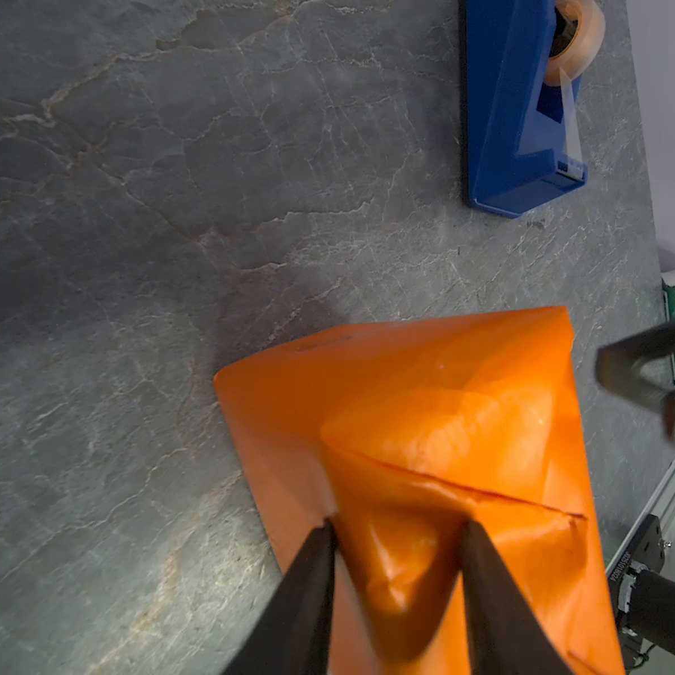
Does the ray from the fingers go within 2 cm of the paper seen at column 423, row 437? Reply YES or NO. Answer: NO
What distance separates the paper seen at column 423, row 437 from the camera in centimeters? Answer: 8.4 cm
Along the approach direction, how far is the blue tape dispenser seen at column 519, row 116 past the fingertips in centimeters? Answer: 21.4 cm
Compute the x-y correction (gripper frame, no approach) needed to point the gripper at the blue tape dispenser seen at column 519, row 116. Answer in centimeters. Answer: right by 8.8 cm / up by 9.4 cm
